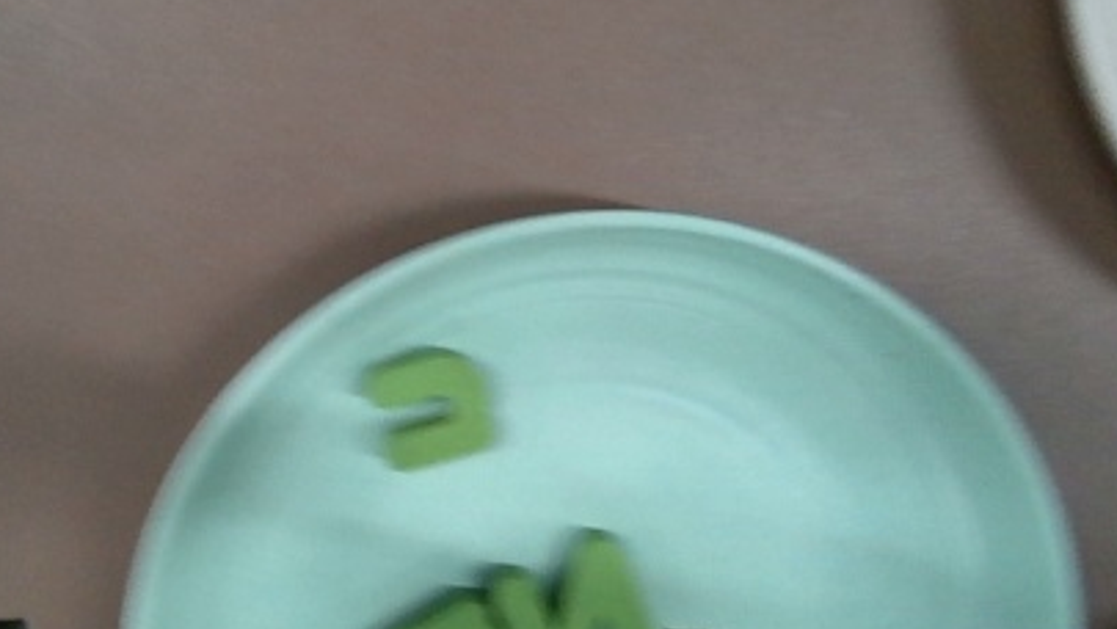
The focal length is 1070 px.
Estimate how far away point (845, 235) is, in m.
0.236
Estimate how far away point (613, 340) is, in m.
0.230
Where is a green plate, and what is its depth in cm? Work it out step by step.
Location: (826, 497)
Edge pixels: (136, 569), (1074, 569)
Apparent span = 1074 - 136 = 938 px
Actual span ≈ 19.5 cm
Depth = focal length × actual span / apparent span = 1070 × 19.5 / 938 = 22.2 cm
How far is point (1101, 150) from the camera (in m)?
0.236
